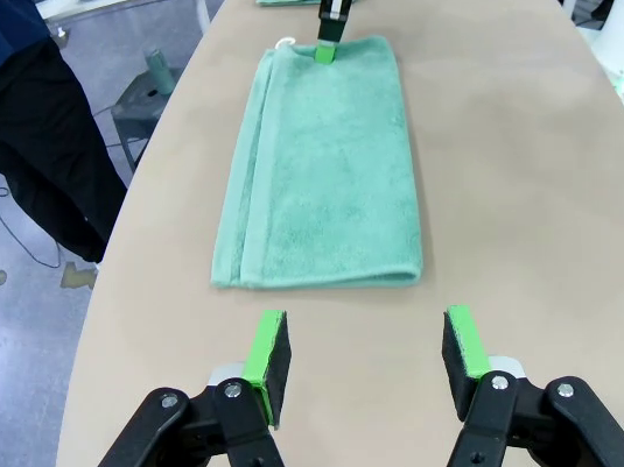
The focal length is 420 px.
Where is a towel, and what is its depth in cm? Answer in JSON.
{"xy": [322, 212], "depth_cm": 38.5}
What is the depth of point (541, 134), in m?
0.445
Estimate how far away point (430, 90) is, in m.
0.488
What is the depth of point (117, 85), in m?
1.999
